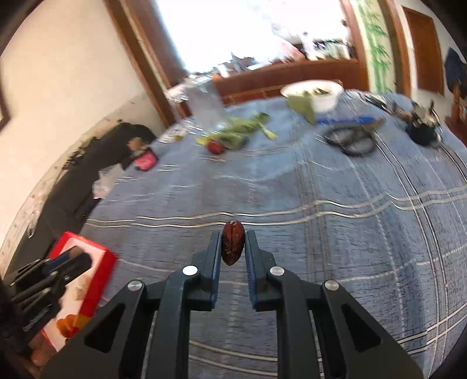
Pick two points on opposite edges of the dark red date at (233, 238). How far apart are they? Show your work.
Actual size ≈ 3.0 cm
Opposite edges: (233, 220), (233, 264)
Size in pixels = 264 − 220 = 44 px
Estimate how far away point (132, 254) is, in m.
0.231
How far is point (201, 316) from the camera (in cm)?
14.0
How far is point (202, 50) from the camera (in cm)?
99.0
